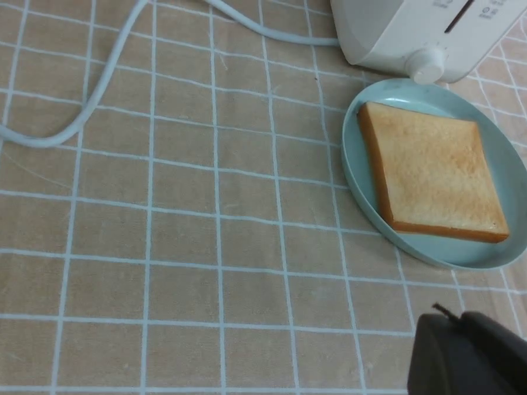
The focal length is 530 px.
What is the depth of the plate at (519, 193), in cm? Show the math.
Real size ≈ 18.3 cm
Edge pixels: (349, 106), (525, 249)
Size in pixels = √((525 − 349)² + (249 − 106)²) = 227 px
Distance = focal length × real size / size in pixels = 530 × 18.3 / 227 = 42.7 cm
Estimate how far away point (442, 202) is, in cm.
41.4
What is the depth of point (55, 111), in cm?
36.5
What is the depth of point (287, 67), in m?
0.47
